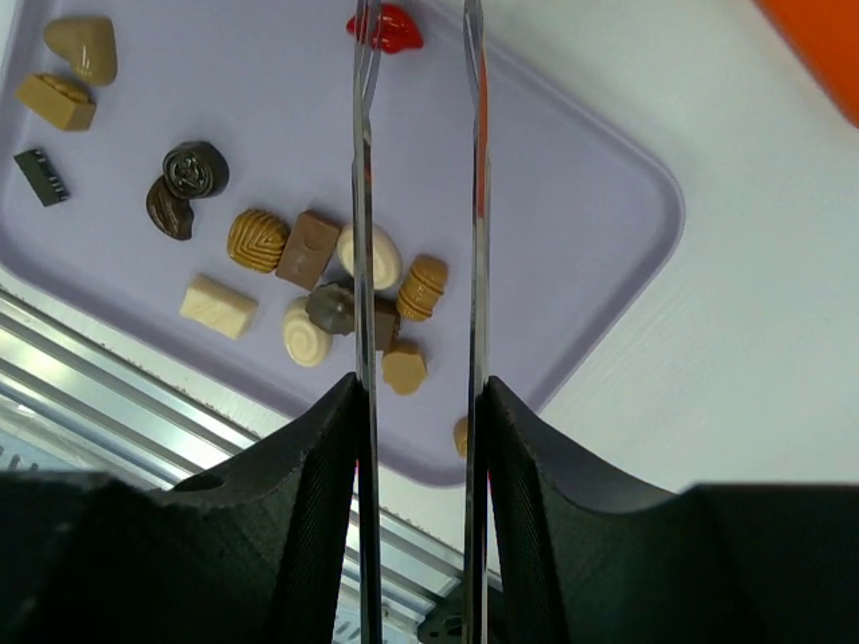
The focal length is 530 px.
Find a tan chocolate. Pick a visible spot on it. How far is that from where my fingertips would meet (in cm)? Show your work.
Where the fingertips would meet: pixel (421, 385), depth ≈ 14.9 cm
Tan chocolate: pixel (258, 238), depth ≈ 25.3 cm
Ahead = object depth − fingertip depth = 25.3 − 14.9 = 10.4 cm
Right of the fingertips ≈ -8.1 cm
Down from the fingertips ≈ -5.8 cm
Total distance = √(ahead² + right² + down²) = √(10.4² + (-8.1)² + (-5.8)²) = 14.4 cm
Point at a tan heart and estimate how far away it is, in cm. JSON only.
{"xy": [82, 40], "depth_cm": 22.8}
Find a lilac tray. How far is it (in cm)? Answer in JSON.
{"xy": [255, 81], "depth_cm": 24.0}
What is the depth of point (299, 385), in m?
0.307
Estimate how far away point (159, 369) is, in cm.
30.9
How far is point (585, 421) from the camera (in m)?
0.314
